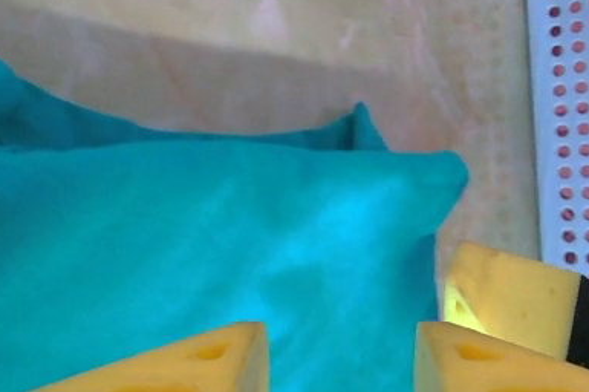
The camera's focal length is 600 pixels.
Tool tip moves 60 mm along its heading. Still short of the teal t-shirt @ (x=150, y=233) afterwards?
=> no
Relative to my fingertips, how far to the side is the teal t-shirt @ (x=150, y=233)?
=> 4.3 cm left
